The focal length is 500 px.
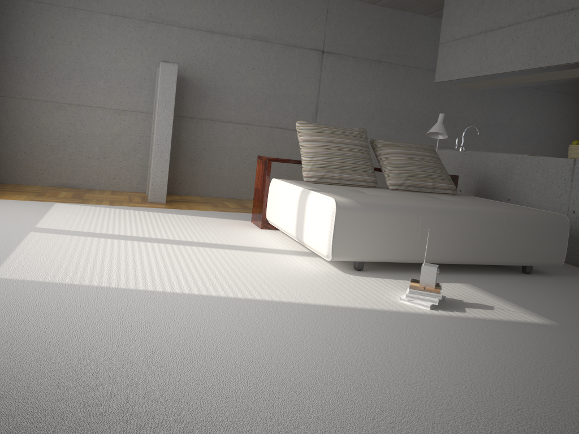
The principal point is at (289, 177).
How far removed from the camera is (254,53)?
719 centimetres

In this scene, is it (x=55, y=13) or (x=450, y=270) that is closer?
(x=450, y=270)

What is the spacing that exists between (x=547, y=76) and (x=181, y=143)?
4.71 meters

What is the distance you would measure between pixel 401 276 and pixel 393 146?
196 centimetres

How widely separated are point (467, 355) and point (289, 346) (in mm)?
814

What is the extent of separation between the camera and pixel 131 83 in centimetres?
670

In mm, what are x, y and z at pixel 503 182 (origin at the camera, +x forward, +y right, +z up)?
(5724, 2451, -60)

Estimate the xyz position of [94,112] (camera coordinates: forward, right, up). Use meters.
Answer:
(6.59, -2.57, 0.86)

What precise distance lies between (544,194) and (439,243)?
6.92ft

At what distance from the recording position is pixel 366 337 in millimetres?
2335

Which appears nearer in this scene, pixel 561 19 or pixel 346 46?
pixel 561 19

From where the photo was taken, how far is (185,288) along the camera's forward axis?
279 centimetres

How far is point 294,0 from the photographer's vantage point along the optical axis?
24.0 ft

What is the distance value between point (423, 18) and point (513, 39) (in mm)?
2481

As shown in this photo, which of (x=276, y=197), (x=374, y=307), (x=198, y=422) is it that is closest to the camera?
(x=198, y=422)

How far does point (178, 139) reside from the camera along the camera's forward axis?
6.96m

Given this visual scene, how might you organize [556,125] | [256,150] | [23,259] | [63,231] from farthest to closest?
[556,125] > [256,150] > [63,231] > [23,259]

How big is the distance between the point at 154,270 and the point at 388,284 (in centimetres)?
153

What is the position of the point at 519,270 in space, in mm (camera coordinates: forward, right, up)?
(4236, 1948, -797)

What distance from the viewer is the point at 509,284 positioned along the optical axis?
3705 millimetres

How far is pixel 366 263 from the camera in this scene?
12.8ft

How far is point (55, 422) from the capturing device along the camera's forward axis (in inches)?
56.1

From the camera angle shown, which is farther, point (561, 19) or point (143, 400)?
point (561, 19)
